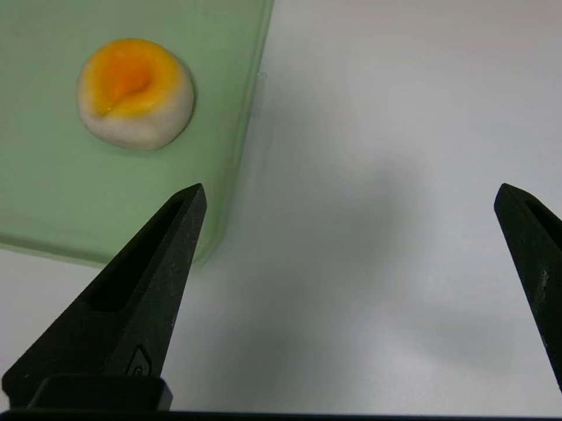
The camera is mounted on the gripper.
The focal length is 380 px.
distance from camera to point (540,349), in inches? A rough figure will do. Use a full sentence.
Relative to the camera, point (540,349) sits at a depth of 8in.
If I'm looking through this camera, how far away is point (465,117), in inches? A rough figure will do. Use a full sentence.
From the viewpoint of this photo, point (465,117) is 9in away.
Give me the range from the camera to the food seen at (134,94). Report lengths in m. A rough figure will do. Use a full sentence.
Along the camera's viewing axis, the food seen at (134,94) is 0.22m out.
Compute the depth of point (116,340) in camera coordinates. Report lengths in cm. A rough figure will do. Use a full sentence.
Along the camera's viewing axis, point (116,340) is 7cm out.
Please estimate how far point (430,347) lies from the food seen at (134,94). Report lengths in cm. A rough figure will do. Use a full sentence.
Point (430,347) and the food seen at (134,94) sit about 22cm from each other.
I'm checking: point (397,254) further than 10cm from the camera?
Yes.
